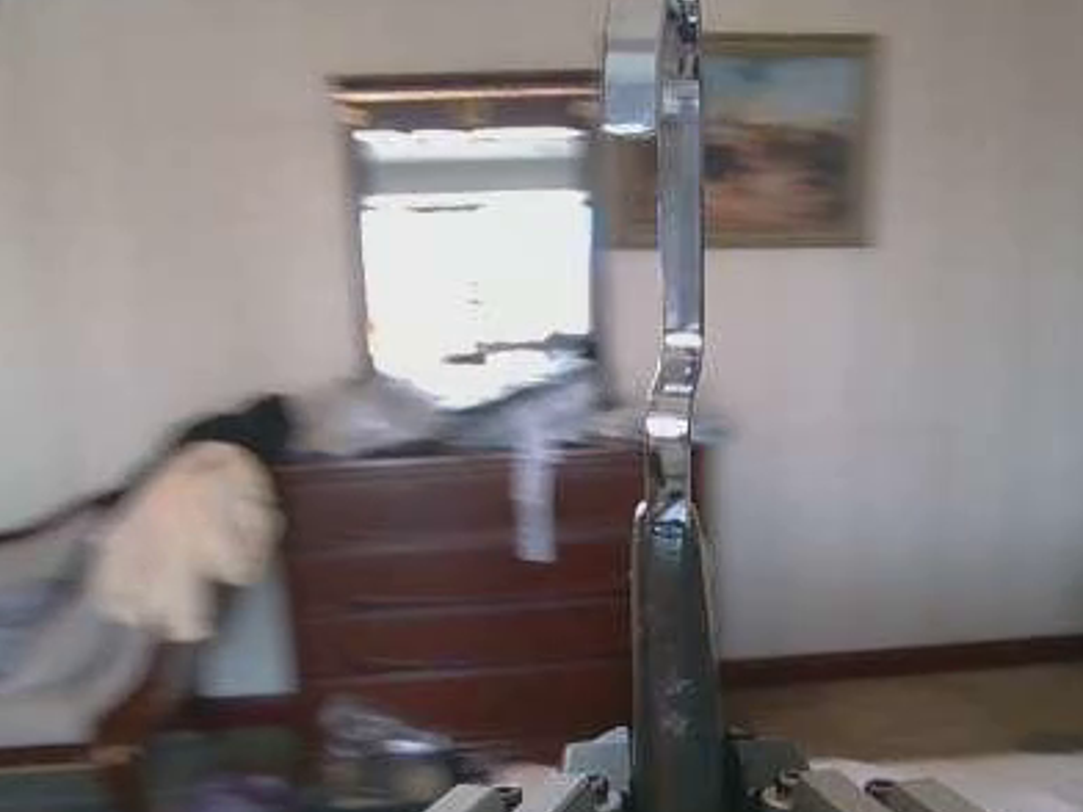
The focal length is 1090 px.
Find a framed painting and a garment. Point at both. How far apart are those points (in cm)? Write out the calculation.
Framed painting: pixel (786, 98), depth ≈ 323.3 cm
Garment: pixel (197, 528), depth ≈ 253.5 cm
Gap in the image plane ≈ 195.7 cm
Depth gap = 323.3 - 253.5 = 69.8 cm
Total distance = √(gap in the image plane² + depth gap²) = √(195.7² + 69.8²) = 207.8 cm
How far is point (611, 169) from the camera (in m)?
3.199
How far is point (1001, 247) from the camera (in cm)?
340.5
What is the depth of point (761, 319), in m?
3.369
